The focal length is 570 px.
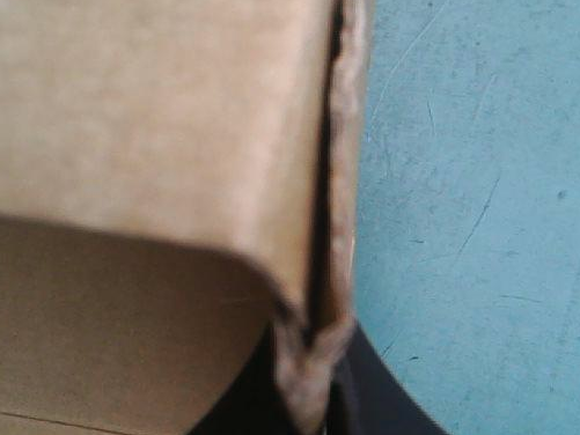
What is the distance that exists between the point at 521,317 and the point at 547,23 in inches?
5.82

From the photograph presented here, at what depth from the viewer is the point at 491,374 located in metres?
0.278

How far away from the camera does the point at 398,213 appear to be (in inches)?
11.11

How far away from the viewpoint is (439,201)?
0.282 meters

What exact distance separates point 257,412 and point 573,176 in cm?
25.1

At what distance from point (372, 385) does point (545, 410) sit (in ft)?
0.745

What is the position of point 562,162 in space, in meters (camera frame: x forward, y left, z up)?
(0.282, -0.135, 0.027)

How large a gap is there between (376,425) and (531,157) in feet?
0.781

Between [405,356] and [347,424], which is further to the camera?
[405,356]

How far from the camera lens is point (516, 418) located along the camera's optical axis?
0.908 feet

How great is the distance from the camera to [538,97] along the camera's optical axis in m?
0.284

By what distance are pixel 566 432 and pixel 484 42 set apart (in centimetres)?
19.5

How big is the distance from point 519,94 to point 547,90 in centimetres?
1.4

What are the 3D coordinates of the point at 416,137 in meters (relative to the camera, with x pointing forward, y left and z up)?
(0.284, -0.063, 0.040)

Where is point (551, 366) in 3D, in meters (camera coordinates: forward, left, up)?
(0.277, -0.127, -0.072)

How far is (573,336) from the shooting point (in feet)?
0.911

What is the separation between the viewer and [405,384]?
27.8 centimetres

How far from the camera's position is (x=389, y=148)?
284mm

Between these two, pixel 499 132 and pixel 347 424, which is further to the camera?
pixel 499 132

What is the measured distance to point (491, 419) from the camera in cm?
27.7
